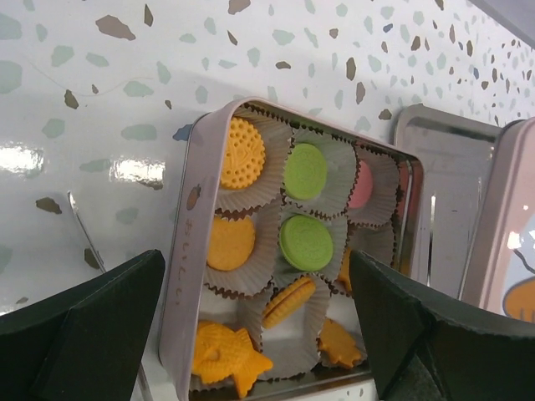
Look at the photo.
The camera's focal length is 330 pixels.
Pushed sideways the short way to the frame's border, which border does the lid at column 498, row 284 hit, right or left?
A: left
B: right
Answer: B: right
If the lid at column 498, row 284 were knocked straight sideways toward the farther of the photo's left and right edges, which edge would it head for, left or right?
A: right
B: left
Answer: B: left
